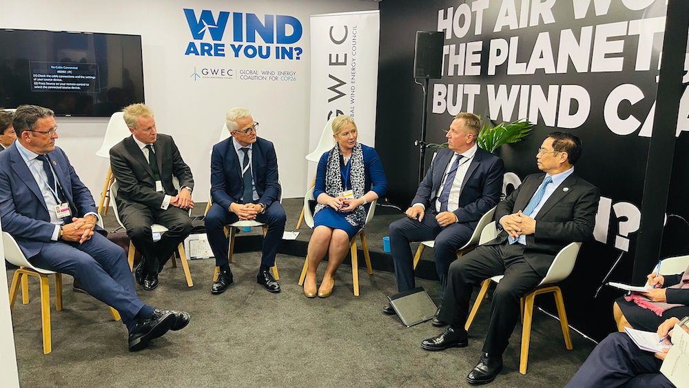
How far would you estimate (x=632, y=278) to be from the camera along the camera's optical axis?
273 cm

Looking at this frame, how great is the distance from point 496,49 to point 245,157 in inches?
85.3

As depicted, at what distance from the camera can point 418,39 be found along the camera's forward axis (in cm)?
452

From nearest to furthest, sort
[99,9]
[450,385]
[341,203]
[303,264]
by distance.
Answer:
1. [450,385]
2. [341,203]
3. [303,264]
4. [99,9]

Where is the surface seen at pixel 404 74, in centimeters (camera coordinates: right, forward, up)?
(66, 555, 131)

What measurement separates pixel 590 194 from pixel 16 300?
380 centimetres

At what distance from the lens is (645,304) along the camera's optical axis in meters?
2.36

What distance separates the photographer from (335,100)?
567 cm

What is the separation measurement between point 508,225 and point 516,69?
4.65ft

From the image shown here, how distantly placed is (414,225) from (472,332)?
821 millimetres

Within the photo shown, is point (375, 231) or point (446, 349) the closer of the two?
point (446, 349)

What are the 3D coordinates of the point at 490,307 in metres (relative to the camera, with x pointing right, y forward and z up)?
(1.05, 3.66, -0.81)

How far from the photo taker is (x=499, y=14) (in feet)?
13.1

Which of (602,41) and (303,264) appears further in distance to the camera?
(303,264)

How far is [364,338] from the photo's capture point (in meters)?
3.16

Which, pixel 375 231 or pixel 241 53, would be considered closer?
pixel 375 231

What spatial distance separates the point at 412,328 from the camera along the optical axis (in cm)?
331

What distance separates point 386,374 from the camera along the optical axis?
276 centimetres

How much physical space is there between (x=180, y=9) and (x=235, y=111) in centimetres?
260

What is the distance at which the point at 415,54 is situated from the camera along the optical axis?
181 inches

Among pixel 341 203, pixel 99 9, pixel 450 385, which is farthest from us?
pixel 99 9

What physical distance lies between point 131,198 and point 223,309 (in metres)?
1.13

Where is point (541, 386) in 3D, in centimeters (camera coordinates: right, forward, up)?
(103, 266, -100)
